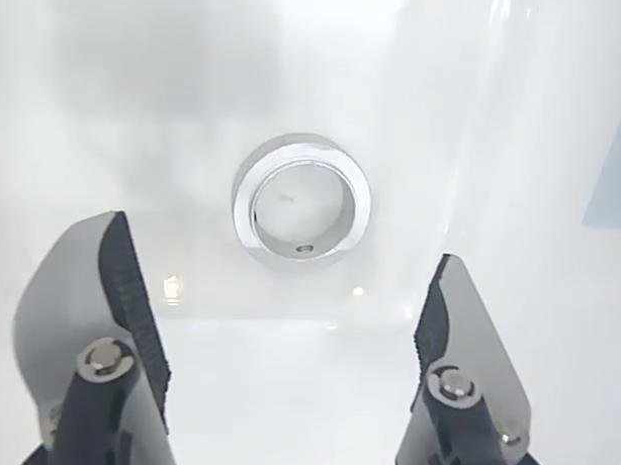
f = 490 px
The physical width of the silver flanged hub at (x=299, y=190) comes out to 5 cm.
The silver flanged hub at (x=299, y=190) sits 18 cm from the camera.
